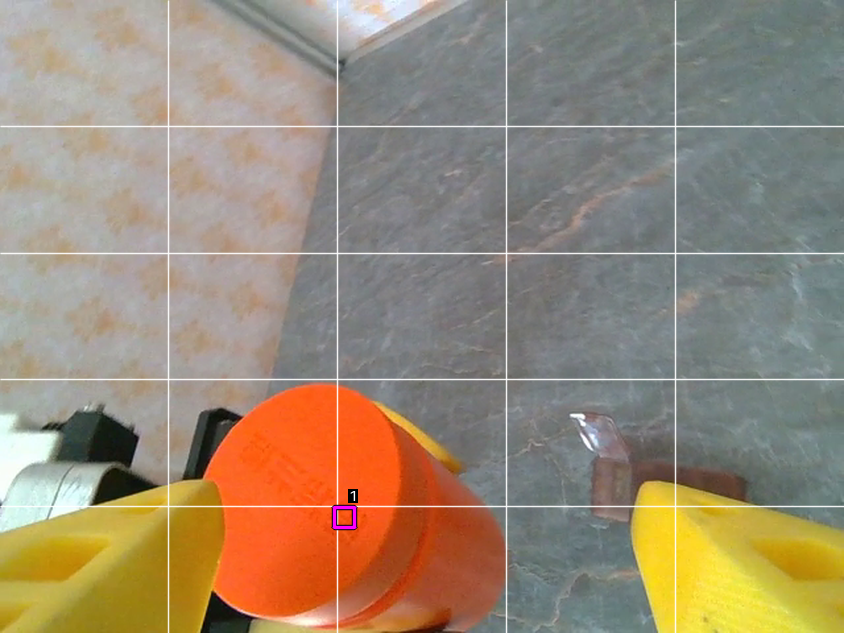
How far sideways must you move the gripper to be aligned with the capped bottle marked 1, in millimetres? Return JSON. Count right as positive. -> {"right_mm": -17}
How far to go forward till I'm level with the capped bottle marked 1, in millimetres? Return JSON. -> {"value_mm": 8}
